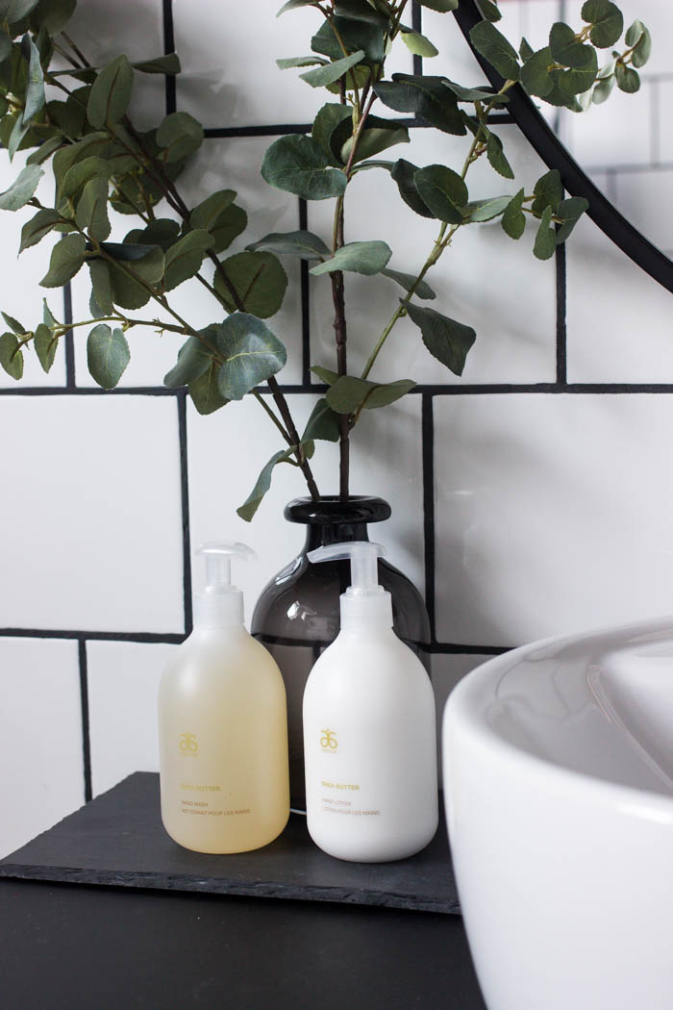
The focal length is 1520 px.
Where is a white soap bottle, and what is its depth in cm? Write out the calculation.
Position in the image: (367, 729)
Edges: (359, 542), (376, 860)
Span in pixels = √((376 - 359)² + (860 - 542)²) = 318 px
True span ≈ 17.3 cm
Distance = focal length · true span / span in pixels = 1520 · 17.3 / 318 = 82.7 cm
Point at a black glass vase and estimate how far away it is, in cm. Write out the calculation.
Position in the image: (316, 606)
Edges: (291, 803), (355, 497)
Span in pixels = √((355 - 291)² + (803 - 497)²) = 313 px
True span ≈ 18.3 cm
Distance = focal length · true span / span in pixels = 1520 · 18.3 / 313 = 88.9 cm
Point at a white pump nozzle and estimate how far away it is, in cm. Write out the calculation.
Position in the image: (361, 582)
Edges: (343, 542), (380, 625)
Span in pixels = √((380 - 343)² + (625 - 542)²) = 91 px
True span ≈ 4.9 cm
Distance = focal length · true span / span in pixels = 1520 · 4.9 / 91 = 81.8 cm
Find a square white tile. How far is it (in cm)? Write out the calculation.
Position in the image: (456, 280)
Edges: (353, 181), (549, 381)
Span in pixels = √((549 - 353)² + (381 - 181)²) = 280 px
True span ≈ 17.1 cm
Distance = focal length · true span / span in pixels = 1520 · 17.1 / 280 = 92.8 cm
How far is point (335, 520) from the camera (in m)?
0.879
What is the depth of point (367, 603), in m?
0.820
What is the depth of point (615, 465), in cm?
91.4
